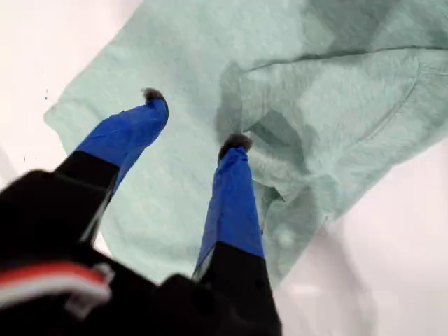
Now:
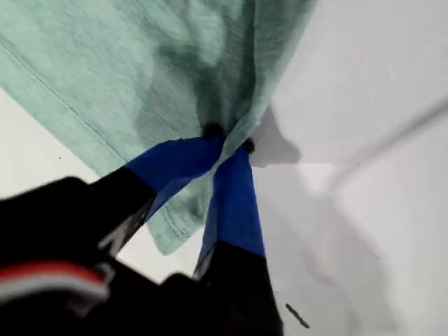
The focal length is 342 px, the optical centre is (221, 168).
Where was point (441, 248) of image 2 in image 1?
[371, 300]
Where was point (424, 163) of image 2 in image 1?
[354, 248]
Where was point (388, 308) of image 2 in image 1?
out of view
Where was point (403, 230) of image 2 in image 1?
[350, 288]
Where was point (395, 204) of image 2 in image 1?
[344, 271]
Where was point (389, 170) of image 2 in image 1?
[339, 251]
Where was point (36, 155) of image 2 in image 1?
[137, 234]
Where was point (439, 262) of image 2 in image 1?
[372, 310]
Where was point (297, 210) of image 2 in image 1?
[293, 274]
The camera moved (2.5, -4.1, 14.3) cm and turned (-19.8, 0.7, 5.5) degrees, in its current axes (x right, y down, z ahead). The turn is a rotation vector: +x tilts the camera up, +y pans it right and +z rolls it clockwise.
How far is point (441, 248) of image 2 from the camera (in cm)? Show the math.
Same point in image 1: (371, 300)
Lens distortion: small
Corrected for the turn = (371, 300) rotated by (19.8, -0.7, -5.5) degrees = (363, 162)
Disparity in y = 162 - 248 = -86 px
Pixels from centre = 162 - 168 = -6 px
Depth = (focal length · move down - pixels from centre · move ahead) / disparity = (342 · (-4.1) - (-6) · 14.3) / (-86) = (-1402.2 - (-85.8)) / (-86) = -1316.4 / (-86) = 15.3 cm
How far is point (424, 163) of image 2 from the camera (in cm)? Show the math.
Same point in image 1: (354, 248)
Lens distortion: small
Corrected for the turn = (354, 248) rotated by (19.8, -0.7, -5.5) degrees = (349, 116)
Disparity in x = 349 - 424 = -75 px
Pixels from centre = 349 - 221 = 128 px
Depth = (focal length · move right - pixels from centre · move ahead) / disparity = (342 · 2.5 - 128 · 14.3) / (-75) = (855 - 1830.4) / (-75) = -975.4 / (-75) = 13.0 cm
